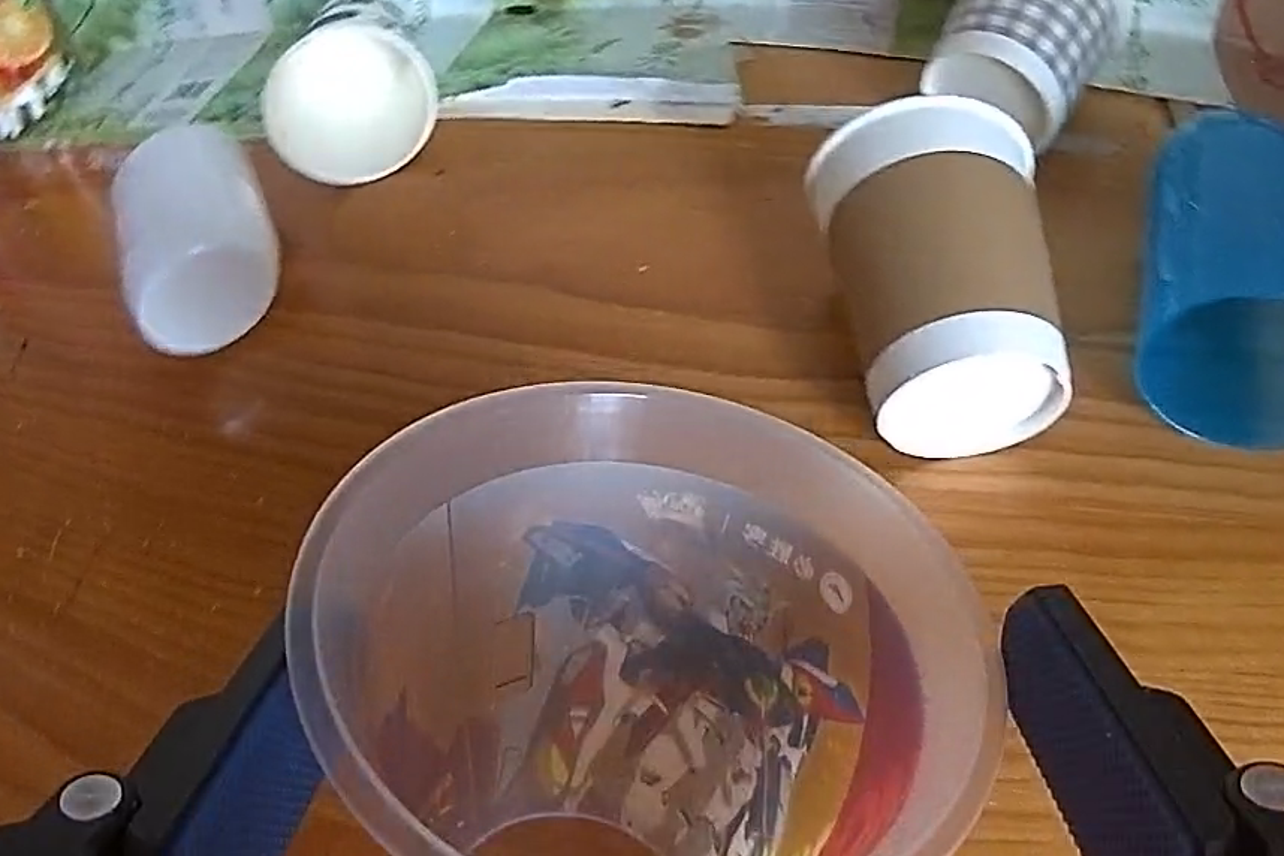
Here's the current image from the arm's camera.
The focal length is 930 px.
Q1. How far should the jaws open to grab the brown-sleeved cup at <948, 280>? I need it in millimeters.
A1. 57 mm

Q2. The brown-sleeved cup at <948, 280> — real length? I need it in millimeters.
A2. 99 mm

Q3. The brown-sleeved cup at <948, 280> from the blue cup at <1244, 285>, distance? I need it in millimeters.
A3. 80 mm

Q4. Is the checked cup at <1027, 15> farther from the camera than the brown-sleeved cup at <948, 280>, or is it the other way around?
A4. the checked cup

